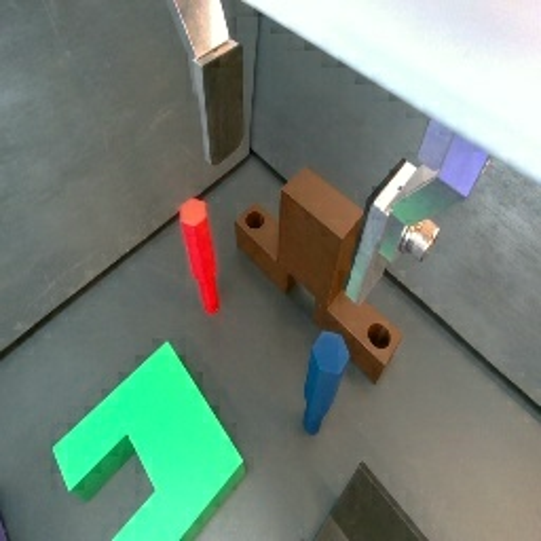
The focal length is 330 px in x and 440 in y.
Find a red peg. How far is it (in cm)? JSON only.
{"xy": [195, 218], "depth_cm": 24.9}
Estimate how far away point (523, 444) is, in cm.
27.2
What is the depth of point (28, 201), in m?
0.30
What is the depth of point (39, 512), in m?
0.25
